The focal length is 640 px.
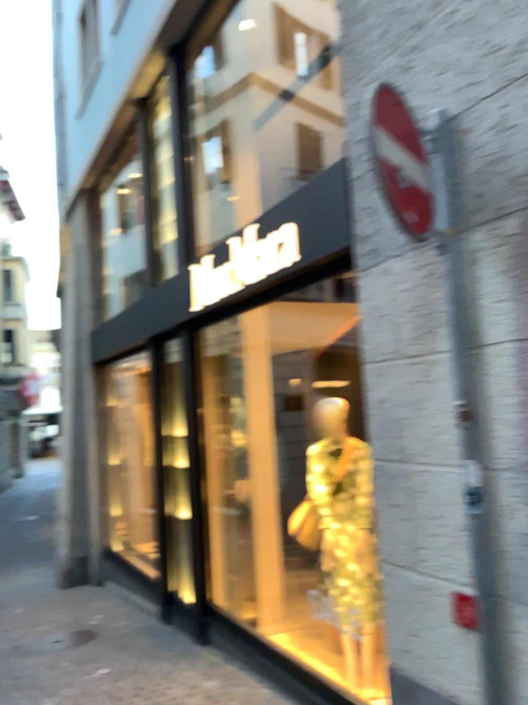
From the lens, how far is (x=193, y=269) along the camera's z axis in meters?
4.86

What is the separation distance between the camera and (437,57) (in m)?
2.46

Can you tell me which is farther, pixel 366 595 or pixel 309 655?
pixel 309 655

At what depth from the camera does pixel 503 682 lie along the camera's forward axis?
2.27 m

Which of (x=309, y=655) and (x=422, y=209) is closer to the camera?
(x=422, y=209)

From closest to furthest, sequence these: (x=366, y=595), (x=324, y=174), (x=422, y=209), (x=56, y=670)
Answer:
(x=422, y=209), (x=366, y=595), (x=324, y=174), (x=56, y=670)

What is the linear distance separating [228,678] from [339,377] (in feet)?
6.91

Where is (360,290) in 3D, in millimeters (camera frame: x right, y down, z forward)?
(443, -284, 2954)

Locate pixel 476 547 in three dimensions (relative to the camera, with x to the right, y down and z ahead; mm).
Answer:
(758, 694, 2319)

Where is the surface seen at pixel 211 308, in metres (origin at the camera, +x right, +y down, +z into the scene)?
(-0.37, -0.31, 4.52)

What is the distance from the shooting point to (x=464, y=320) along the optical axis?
92.7 inches

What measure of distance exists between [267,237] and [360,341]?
43.2 inches

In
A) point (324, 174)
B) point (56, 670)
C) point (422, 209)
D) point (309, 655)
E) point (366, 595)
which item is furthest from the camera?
point (56, 670)

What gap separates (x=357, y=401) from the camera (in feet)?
14.0

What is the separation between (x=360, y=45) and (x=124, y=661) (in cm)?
429

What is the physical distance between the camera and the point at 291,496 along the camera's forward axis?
15.7 feet

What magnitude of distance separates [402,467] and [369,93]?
163cm

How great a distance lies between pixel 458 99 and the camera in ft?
7.74

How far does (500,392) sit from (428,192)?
0.81 metres

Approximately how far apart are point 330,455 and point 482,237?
8.11ft

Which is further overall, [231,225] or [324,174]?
[231,225]

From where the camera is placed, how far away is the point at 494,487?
225 centimetres

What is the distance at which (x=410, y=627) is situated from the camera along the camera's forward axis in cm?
269
